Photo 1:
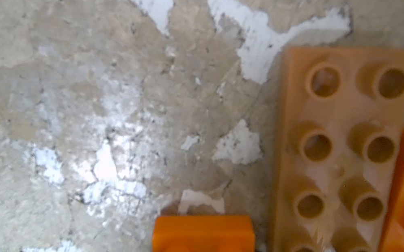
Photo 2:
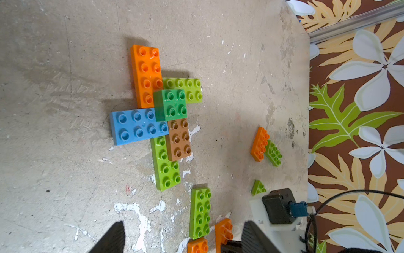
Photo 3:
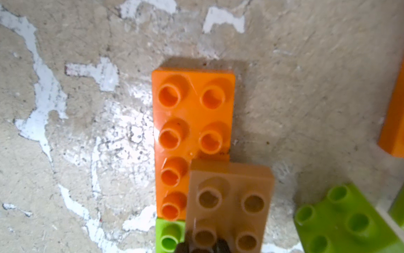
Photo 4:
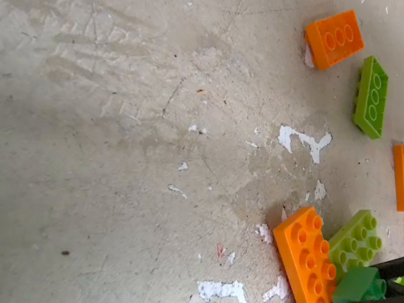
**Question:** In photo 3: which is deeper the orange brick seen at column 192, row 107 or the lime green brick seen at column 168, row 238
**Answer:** the lime green brick

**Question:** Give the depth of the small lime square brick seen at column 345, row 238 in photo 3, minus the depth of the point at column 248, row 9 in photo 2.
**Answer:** -31.3 cm

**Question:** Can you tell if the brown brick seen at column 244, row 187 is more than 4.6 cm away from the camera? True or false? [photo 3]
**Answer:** true

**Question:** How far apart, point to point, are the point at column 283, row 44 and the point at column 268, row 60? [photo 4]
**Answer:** 2.2 cm

